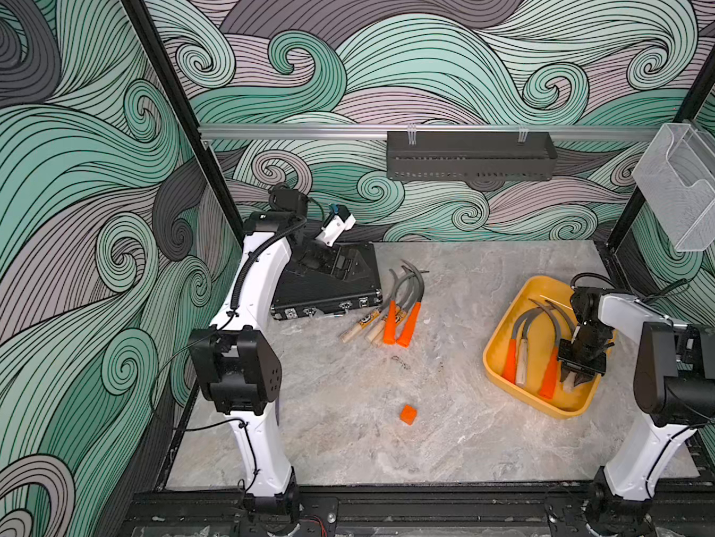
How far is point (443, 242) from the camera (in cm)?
126.4
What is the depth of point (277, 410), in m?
0.887
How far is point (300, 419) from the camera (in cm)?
88.2
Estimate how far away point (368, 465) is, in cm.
81.8
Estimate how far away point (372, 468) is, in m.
0.813
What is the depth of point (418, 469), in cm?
81.0
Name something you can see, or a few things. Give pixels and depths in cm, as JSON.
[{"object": "small orange block", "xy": [407, 415], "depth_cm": 86.0}]
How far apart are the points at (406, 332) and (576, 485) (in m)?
0.511
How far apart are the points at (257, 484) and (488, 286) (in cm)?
75.6
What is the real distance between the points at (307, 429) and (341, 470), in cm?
12.2
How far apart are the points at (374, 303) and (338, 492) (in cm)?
45.7
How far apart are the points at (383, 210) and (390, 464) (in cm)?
70.5
